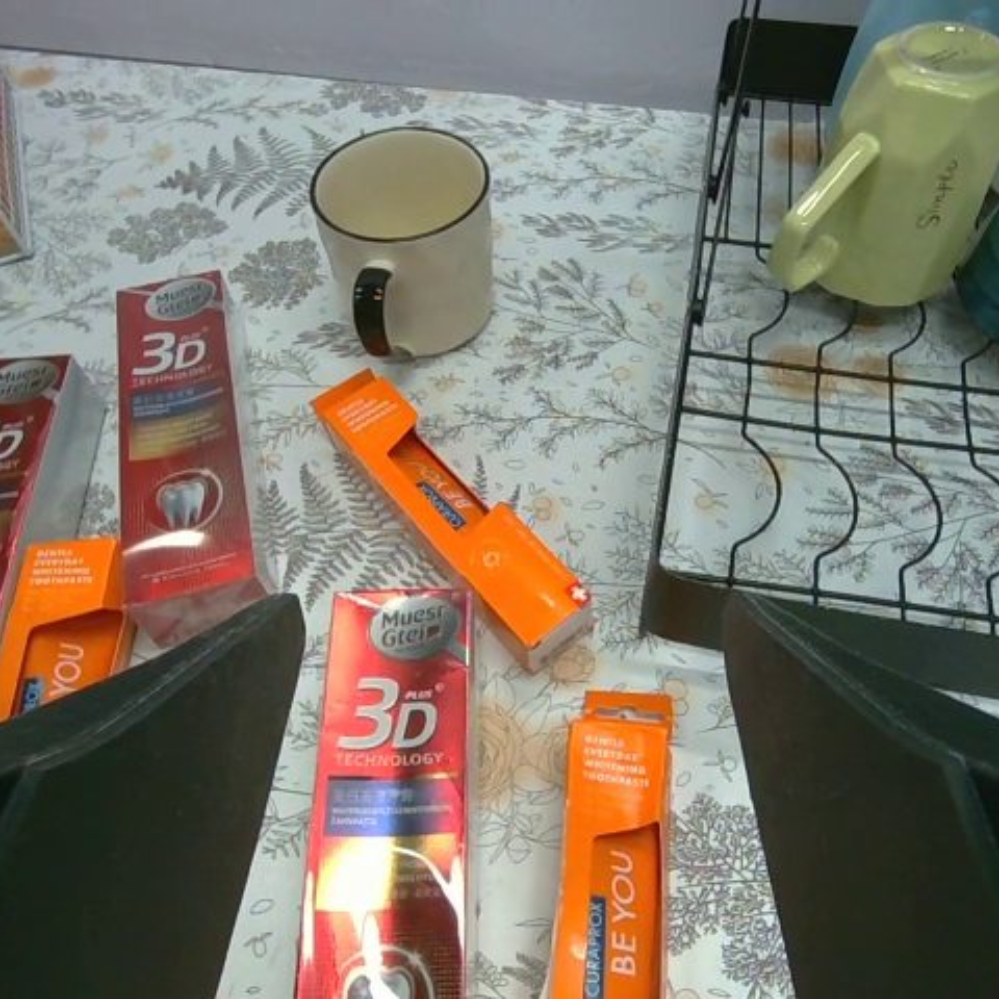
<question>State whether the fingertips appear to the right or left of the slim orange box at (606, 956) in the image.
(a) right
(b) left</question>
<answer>(b) left</answer>
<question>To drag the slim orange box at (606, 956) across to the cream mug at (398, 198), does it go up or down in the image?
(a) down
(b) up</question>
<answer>(b) up</answer>
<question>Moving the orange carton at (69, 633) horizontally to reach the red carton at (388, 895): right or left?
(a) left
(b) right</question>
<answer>(b) right</answer>
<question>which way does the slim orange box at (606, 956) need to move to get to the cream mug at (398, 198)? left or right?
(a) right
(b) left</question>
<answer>(b) left</answer>
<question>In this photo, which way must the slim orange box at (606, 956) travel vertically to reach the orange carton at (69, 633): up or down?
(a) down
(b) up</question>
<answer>(b) up</answer>
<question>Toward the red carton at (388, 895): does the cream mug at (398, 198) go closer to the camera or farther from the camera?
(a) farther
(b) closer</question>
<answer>(b) closer</answer>
